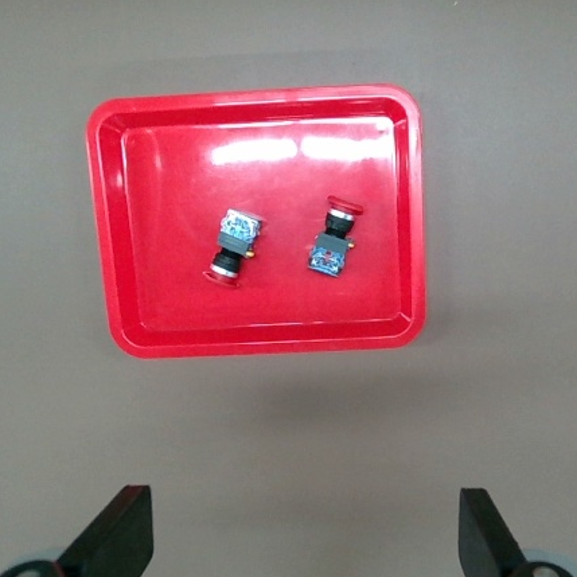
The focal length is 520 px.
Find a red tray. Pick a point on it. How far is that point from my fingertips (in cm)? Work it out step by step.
Where the fingertips would meet: pixel (307, 498), depth ~ 16.4 cm
Red tray: pixel (176, 160), depth ~ 54.2 cm
Ahead = object depth - fingertip depth = 54.2 - 16.4 = 37.8 cm
Right of the fingertips ~ -16.0 cm
Down from the fingertips ~ -20.9 cm
Straight-line distance = sqrt(ahead**2 + right**2 + down**2) = sqrt(37.8**2 + (-16.0)**2 + (-20.9)**2) = 46.1 cm
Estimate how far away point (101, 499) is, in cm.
61.1
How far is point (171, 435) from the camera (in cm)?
59.7
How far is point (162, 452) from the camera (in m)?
0.600
